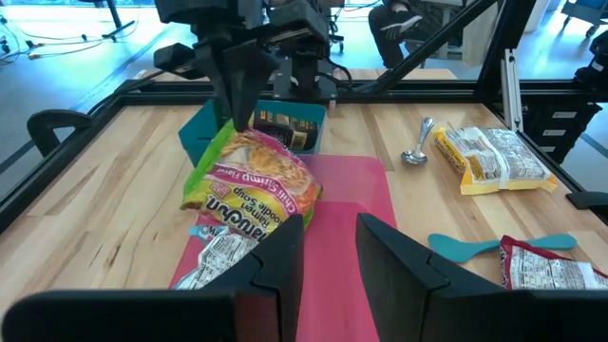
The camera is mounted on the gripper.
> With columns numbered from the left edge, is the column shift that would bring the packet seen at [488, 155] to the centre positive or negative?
negative
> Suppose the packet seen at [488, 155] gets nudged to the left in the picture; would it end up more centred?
yes
